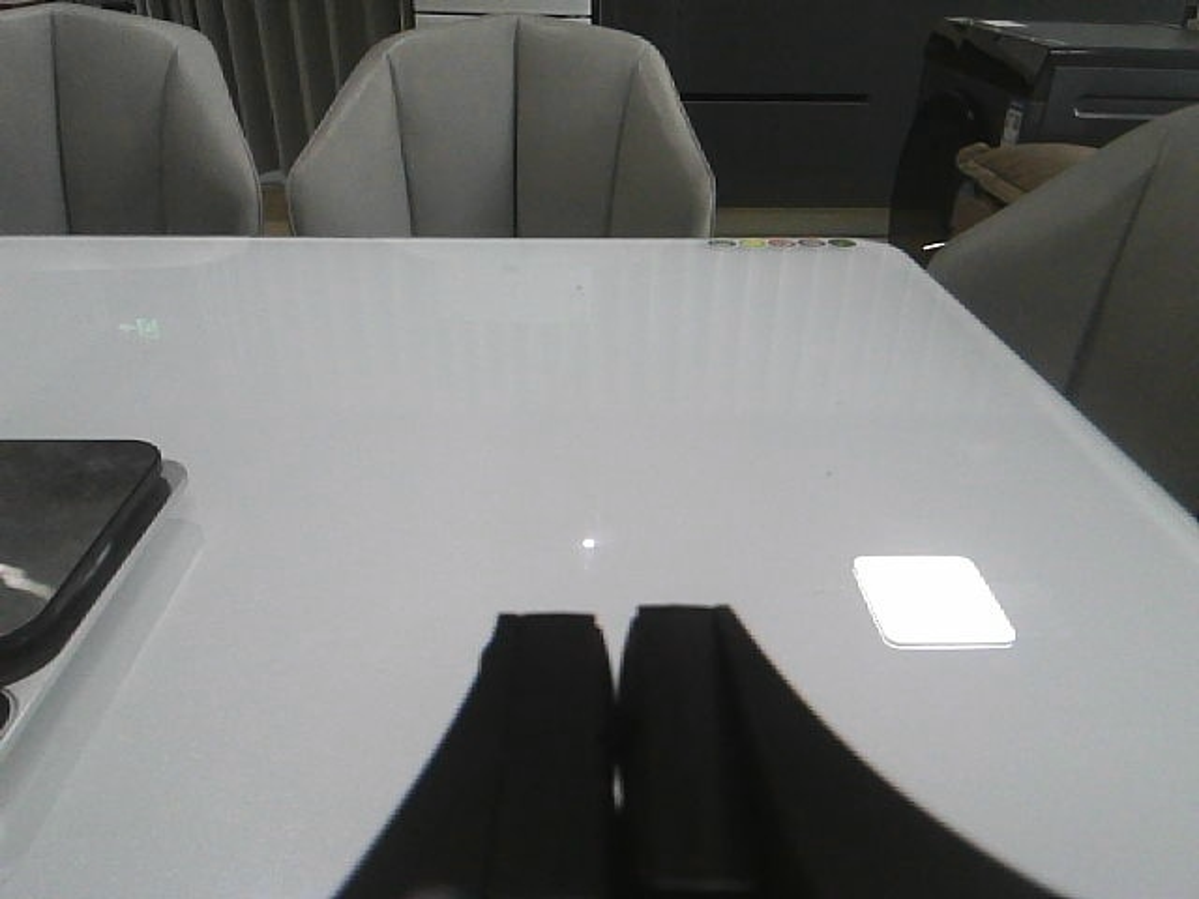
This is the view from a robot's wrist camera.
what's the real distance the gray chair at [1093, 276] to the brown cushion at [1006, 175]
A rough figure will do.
86 cm
